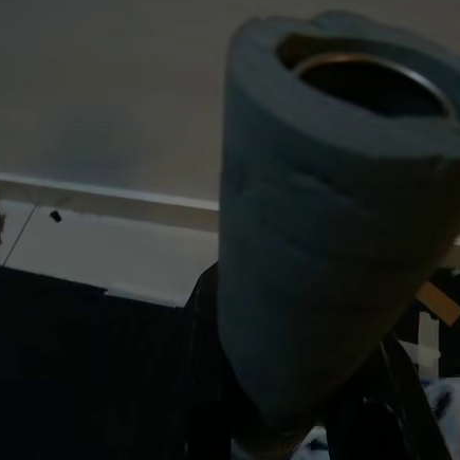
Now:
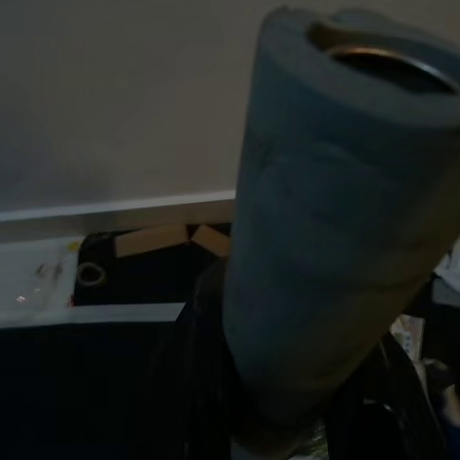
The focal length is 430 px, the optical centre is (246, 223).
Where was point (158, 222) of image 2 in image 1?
hidden
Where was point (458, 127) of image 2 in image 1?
on the gripper
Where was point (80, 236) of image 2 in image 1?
hidden
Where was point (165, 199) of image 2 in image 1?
hidden
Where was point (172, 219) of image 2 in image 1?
hidden
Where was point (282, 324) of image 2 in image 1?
on the gripper
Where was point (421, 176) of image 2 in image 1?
on the gripper
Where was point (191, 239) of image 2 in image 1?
hidden
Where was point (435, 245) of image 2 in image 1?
on the gripper
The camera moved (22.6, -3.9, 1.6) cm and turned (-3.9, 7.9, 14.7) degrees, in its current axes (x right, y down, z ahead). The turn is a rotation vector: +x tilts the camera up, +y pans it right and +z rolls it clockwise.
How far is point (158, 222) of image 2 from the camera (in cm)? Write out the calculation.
In image 1: hidden, so can't triangulate
Estimated depth ≈ 68.8 cm
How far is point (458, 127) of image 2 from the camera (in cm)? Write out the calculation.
In image 1: it moves with the camera, so can't triangulate
Estimated depth ≈ 4.5 cm
